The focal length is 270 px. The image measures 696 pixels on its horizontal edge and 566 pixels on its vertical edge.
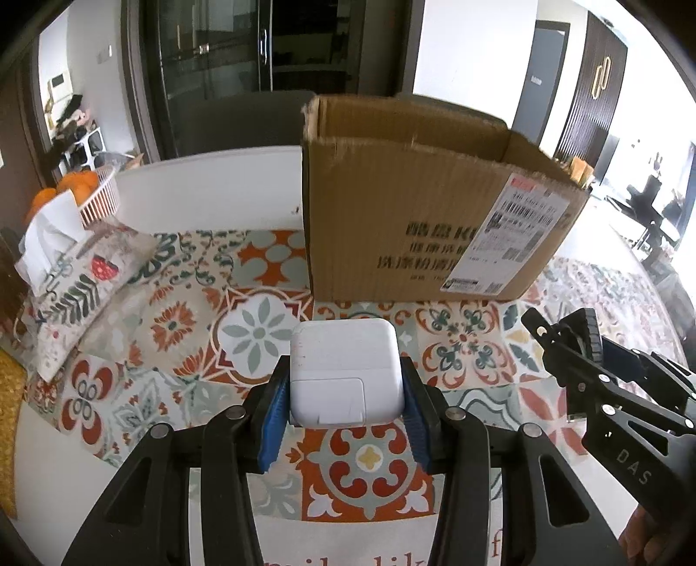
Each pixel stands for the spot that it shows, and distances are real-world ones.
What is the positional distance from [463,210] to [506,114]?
1498 mm

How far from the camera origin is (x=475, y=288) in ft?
0.794

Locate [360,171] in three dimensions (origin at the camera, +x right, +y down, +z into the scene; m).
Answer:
(0.009, -0.073, 0.145)

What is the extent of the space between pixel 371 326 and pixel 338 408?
1.40 inches

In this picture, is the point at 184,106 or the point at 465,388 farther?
the point at 184,106

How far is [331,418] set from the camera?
0.292 ft

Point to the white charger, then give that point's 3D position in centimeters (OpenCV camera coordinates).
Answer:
(346, 377), at (0.1, 3.0, 9.6)

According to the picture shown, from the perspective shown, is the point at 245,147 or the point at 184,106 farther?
the point at 184,106

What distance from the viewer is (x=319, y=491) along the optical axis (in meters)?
0.150

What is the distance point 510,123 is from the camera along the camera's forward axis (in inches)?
41.64

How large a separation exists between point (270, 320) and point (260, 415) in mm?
167

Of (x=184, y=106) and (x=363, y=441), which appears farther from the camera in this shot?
(x=184, y=106)

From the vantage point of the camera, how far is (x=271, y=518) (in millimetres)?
133

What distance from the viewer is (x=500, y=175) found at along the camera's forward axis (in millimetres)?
143

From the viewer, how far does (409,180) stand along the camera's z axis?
15.0 cm

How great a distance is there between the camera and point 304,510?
0.458ft

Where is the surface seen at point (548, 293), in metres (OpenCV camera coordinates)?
(0.268, -0.003, 0.278)

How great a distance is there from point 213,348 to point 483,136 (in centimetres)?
36.6
